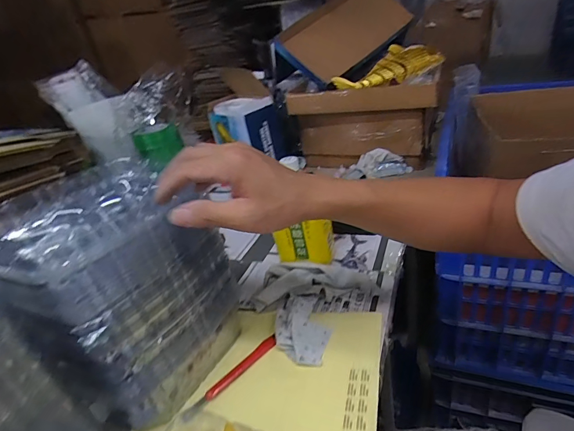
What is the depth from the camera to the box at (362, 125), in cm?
95.0
